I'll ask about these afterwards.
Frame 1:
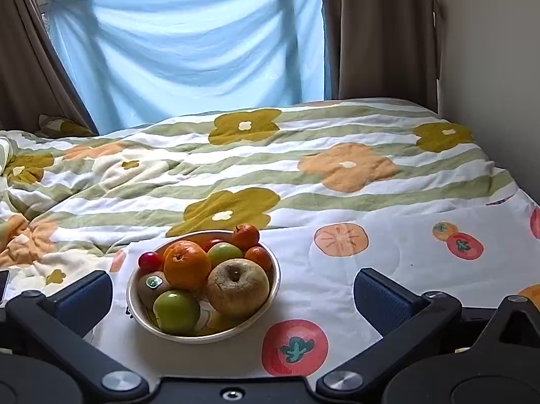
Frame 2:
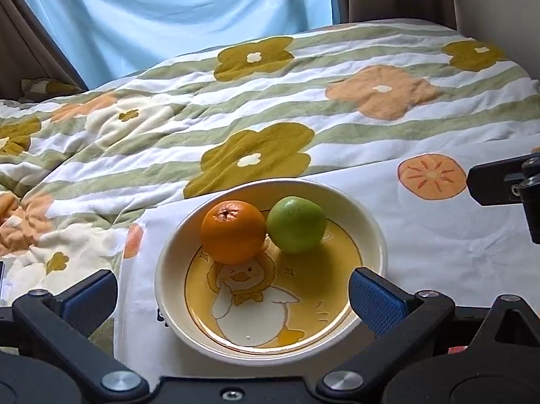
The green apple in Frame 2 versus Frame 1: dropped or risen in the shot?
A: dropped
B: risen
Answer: B
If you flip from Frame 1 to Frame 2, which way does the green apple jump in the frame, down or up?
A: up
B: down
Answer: A
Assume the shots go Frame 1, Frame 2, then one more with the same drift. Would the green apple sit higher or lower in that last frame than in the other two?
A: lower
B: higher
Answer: B
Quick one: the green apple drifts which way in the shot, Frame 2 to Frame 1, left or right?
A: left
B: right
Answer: A
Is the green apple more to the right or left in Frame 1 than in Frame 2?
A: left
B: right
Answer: A
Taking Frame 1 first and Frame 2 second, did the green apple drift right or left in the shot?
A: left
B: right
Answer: B
